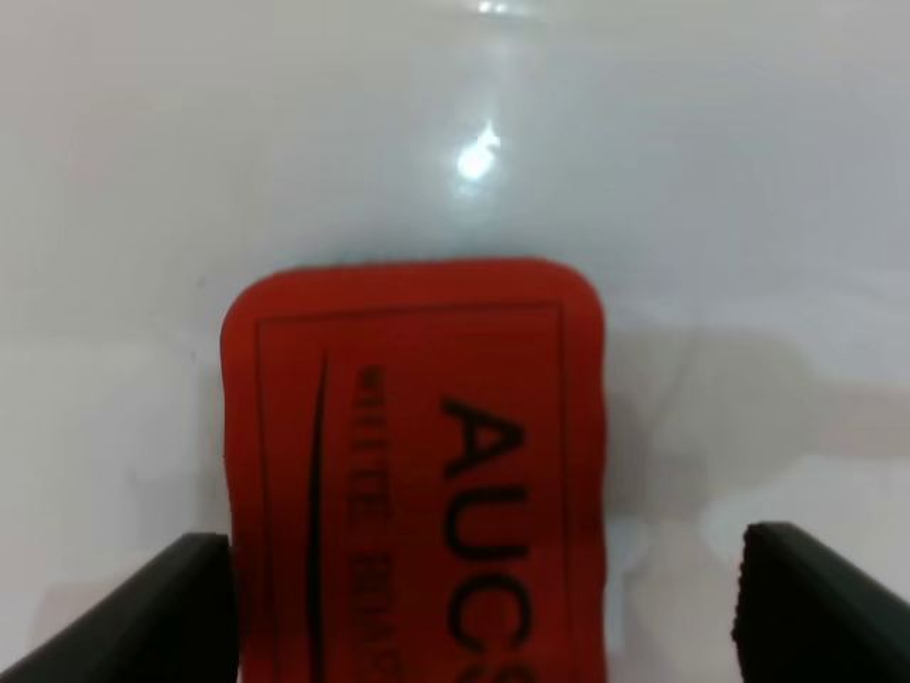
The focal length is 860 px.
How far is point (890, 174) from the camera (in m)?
0.136
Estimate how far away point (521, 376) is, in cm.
11.6
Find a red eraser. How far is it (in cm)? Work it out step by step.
Location: (415, 426)
Edges: (228, 471), (602, 471)
Size in pixels = 602 - 228 = 374 px
Physical size ~ 5.0 cm
Depth = focal length * physical size / size in pixels = 860 * 5.0 / 374 = 11.5 cm
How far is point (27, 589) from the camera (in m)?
0.128
